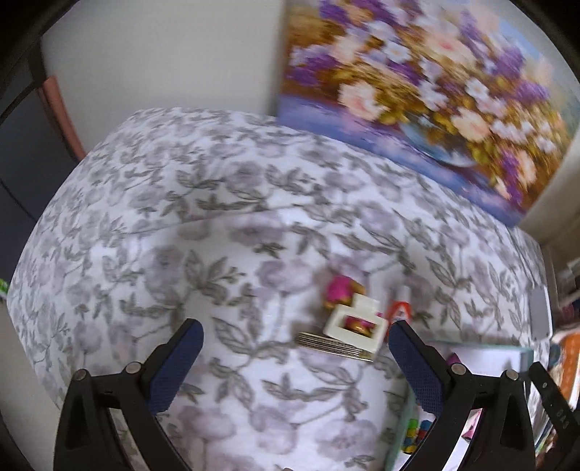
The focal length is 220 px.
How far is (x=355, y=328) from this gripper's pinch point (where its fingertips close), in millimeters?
112

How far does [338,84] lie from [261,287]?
35.2 centimetres

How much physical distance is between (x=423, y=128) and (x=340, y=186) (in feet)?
0.647

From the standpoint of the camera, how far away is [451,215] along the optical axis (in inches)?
12.74

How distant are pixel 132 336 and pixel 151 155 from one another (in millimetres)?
340

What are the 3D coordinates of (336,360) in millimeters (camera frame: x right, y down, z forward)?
(46, 115, 219)

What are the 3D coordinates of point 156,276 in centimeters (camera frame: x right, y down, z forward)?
(-17.5, 2.8, 24.5)

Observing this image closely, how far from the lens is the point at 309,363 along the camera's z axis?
0.217m

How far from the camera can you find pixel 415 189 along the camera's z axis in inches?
13.39

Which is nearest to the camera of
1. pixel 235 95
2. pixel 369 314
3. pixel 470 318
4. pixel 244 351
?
pixel 369 314

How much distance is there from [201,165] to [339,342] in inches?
13.39

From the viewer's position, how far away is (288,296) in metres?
0.249

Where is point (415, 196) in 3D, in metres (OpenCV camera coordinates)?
(0.208, -0.100, 0.332)

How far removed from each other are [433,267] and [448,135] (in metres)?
0.240

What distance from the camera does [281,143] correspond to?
36.8 centimetres

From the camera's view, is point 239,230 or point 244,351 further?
point 239,230

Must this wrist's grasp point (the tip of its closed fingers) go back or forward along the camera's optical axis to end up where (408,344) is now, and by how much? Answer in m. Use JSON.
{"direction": "back", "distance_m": 0.045}

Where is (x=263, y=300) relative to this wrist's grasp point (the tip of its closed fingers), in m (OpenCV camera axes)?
(-0.033, 0.016, 0.114)

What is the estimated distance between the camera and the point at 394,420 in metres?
0.186

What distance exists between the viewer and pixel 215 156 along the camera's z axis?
34.5 centimetres

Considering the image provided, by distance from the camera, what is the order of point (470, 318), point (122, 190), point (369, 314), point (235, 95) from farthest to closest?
point (235, 95) → point (122, 190) → point (470, 318) → point (369, 314)

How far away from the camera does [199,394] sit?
191 millimetres

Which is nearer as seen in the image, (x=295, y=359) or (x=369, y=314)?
(x=369, y=314)

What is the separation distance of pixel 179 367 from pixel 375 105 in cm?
42.5

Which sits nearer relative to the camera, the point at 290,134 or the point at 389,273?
the point at 389,273

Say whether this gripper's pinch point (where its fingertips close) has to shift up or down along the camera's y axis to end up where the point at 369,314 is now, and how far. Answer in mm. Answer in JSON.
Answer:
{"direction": "down", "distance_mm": 22}

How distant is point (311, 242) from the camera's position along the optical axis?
10.98 inches
